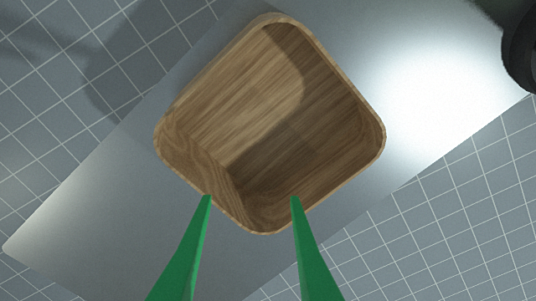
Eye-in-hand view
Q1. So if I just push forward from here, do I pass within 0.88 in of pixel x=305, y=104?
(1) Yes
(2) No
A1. (2) No

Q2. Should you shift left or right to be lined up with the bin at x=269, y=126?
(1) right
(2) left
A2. (1) right

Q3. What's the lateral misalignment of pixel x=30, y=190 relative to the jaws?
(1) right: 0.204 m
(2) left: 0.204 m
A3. (2) left: 0.204 m

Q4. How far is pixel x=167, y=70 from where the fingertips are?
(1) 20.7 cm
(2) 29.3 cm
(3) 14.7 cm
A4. (3) 14.7 cm

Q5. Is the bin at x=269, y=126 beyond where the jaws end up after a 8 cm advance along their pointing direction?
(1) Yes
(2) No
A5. (1) Yes

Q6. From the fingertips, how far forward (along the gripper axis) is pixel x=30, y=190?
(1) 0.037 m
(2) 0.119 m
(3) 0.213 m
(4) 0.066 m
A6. (2) 0.119 m

